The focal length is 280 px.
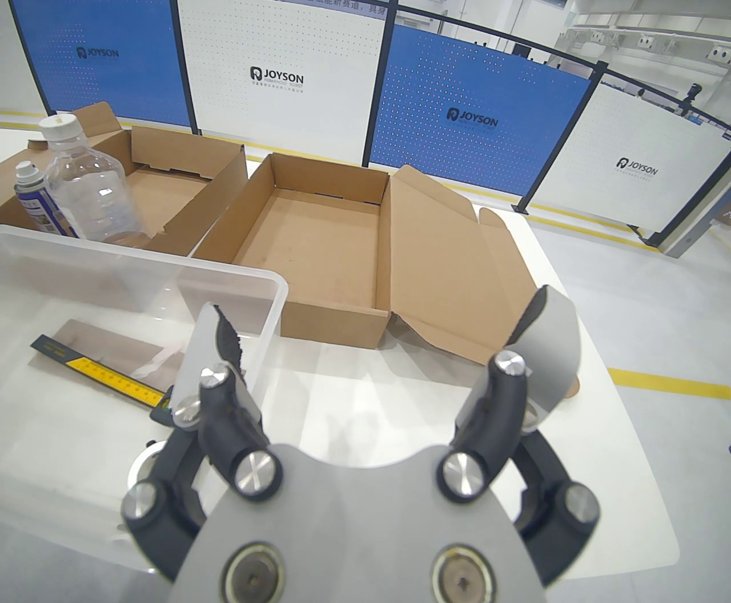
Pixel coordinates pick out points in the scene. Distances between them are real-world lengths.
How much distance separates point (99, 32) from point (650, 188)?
15.344 feet

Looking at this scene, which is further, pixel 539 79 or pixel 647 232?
pixel 647 232

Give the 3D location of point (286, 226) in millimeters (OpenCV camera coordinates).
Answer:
(-124, -102, 440)

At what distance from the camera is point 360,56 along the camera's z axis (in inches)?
72.64

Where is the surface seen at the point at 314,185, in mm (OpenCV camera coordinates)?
(-92, -194, 505)

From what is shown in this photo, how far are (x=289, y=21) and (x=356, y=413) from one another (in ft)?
8.121

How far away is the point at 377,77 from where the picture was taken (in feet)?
6.301

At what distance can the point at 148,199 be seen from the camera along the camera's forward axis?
431 millimetres

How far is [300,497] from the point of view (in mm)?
53

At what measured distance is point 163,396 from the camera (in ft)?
0.778

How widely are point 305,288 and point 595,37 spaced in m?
3.557

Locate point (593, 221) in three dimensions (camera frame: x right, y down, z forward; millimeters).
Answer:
(2190, -647, 2508)

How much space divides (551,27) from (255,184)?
10.368ft

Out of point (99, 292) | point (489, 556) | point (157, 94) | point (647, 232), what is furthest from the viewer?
point (647, 232)

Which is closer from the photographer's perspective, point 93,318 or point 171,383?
point 171,383

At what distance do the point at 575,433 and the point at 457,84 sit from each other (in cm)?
232.4

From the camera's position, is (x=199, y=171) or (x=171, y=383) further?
(x=199, y=171)

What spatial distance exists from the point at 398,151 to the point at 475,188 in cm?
76.7

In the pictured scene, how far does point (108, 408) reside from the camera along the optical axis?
0.756ft

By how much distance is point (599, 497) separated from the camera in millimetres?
246

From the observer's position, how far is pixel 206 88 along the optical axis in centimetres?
207.2

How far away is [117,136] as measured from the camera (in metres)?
0.437

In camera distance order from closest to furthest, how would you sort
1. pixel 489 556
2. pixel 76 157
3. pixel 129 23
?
pixel 489 556, pixel 76 157, pixel 129 23
